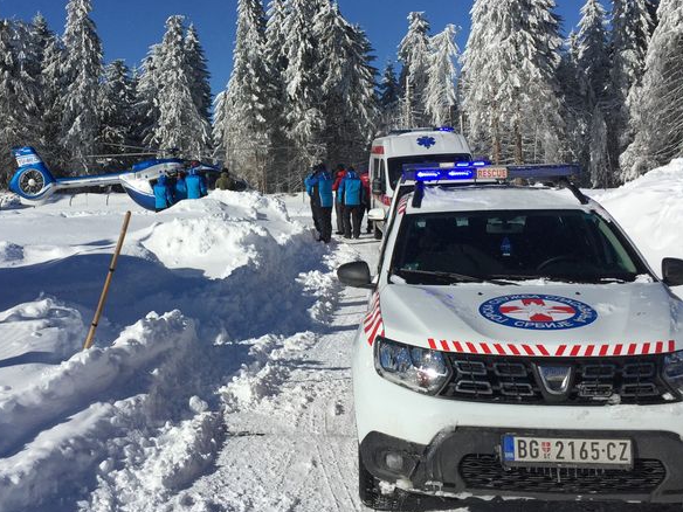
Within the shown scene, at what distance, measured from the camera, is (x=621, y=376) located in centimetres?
289

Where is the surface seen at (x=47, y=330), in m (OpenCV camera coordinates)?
(-2.83, 0.72, 6.24)

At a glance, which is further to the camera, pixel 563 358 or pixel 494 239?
pixel 494 239

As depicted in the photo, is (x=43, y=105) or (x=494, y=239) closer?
(x=494, y=239)

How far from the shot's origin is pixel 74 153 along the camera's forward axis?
142 ft

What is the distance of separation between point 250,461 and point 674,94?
3025 cm

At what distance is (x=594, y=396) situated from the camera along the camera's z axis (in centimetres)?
287

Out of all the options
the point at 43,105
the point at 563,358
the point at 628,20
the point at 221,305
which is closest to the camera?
the point at 563,358

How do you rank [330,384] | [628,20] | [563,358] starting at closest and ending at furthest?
[563,358], [330,384], [628,20]

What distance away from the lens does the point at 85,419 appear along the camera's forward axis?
15.0 feet

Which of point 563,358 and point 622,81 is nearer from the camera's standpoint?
point 563,358

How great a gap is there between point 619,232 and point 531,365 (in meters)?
1.86

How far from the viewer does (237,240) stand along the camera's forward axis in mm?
11610

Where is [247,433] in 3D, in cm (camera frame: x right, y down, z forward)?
(-71, 134, 484)

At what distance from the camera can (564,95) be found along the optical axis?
4133 cm

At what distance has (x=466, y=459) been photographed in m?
2.90

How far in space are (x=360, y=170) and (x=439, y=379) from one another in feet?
151

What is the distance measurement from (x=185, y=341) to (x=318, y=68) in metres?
39.8

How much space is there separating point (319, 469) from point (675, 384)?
225 cm

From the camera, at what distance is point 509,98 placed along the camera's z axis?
33.6 metres

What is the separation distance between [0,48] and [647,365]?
156ft

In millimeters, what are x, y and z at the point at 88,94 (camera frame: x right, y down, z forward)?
(-16959, -10860, 43237)

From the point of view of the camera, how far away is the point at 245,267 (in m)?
10.4
